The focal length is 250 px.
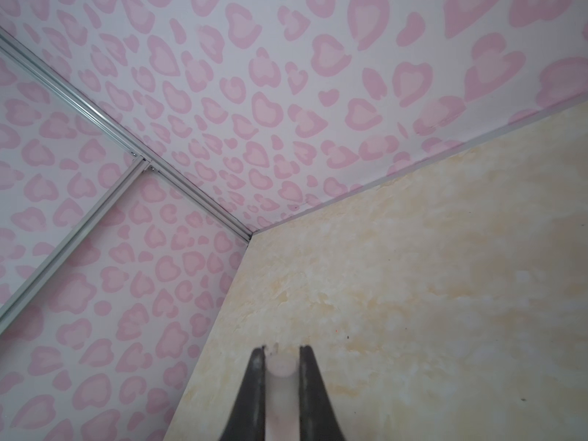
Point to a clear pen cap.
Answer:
(280, 376)

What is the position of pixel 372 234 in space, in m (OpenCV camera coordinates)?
(0.138, 0.023, 0.444)

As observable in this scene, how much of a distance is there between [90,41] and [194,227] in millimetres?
487

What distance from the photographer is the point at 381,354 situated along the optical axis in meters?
0.316

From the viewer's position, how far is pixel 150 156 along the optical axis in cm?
70.6

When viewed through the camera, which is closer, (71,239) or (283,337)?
(283,337)

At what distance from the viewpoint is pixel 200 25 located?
16.82 inches

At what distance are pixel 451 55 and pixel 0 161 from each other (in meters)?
0.896

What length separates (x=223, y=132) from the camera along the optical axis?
58.7 centimetres

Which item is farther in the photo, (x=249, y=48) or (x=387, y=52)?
(x=249, y=48)

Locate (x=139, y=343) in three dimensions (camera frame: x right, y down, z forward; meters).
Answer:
(-0.403, 0.298, 0.616)

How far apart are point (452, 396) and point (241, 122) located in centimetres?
54.9

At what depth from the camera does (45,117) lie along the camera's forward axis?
582 millimetres

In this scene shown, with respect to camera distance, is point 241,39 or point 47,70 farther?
point 47,70

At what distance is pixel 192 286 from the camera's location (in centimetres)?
74.0

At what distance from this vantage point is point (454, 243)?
1.095 ft

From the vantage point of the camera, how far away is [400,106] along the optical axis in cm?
43.0

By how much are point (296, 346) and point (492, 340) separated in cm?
26.8
